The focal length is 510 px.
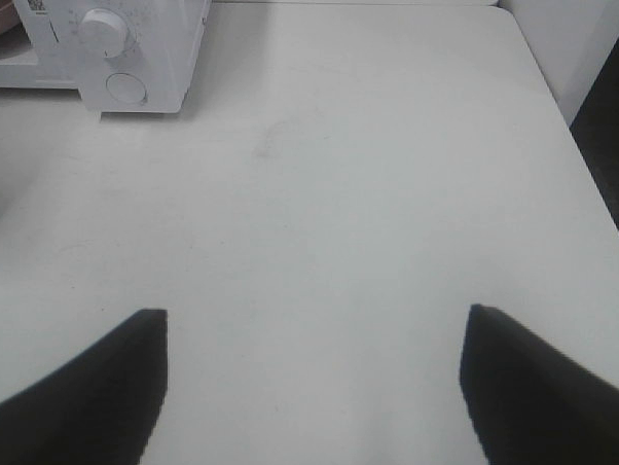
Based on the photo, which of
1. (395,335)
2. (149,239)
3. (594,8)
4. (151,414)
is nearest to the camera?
(151,414)

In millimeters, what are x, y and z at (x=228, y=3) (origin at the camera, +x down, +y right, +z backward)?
(-304, -107, -675)

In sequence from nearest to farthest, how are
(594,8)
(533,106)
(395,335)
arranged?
(395,335) → (594,8) → (533,106)

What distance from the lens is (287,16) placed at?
654 mm

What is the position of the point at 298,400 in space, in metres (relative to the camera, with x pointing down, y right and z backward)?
(0.113, -0.007, -0.353)

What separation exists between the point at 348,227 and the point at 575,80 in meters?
0.31

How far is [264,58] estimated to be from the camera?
598 mm

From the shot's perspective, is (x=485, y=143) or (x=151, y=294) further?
(x=485, y=143)

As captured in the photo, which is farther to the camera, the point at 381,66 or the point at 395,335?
the point at 381,66

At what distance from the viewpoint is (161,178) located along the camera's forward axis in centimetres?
47.8

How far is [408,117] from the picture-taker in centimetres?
53.6

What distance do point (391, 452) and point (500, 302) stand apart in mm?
144

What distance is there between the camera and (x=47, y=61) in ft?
1.52

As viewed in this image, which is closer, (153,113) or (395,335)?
(395,335)

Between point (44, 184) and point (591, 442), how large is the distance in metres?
0.49

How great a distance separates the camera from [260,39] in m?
0.62

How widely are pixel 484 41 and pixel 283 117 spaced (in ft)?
0.94

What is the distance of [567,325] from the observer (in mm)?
389

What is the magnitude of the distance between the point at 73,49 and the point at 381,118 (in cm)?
29.8

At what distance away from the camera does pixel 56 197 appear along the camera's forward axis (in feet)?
1.52

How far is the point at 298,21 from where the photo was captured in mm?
650

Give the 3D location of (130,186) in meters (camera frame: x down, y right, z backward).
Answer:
(-0.042, -0.164, -0.472)

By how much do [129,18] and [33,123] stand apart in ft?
0.57
